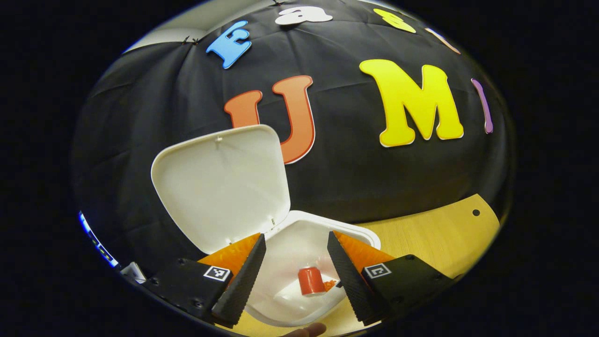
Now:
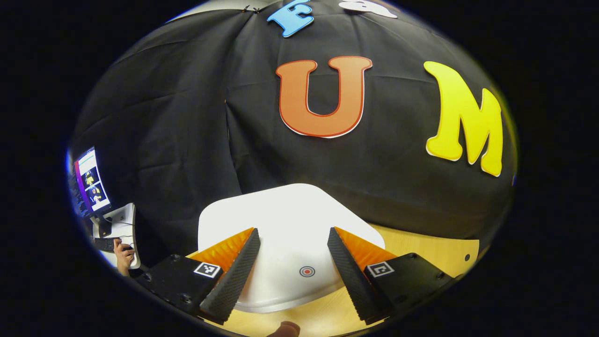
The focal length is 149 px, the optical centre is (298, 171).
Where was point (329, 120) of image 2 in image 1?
[288, 146]
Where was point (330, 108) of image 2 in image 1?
[285, 135]
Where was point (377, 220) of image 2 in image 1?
[363, 218]
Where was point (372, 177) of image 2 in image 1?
[343, 184]
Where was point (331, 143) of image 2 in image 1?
[295, 166]
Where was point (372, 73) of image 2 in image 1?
[314, 89]
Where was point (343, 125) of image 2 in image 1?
[301, 147]
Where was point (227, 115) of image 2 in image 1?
hidden
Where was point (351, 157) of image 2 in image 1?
[318, 173]
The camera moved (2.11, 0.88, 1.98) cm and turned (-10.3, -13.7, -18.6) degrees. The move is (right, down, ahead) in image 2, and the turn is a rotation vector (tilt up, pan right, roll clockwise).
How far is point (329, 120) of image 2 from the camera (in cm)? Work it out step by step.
In image 1: (288, 146)
Lens distortion: too large to triangulate
Estimated depth ~ 37.6 cm
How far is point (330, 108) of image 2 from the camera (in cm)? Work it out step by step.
In image 1: (285, 135)
Lens distortion: too large to triangulate
Estimated depth ~ 36.3 cm
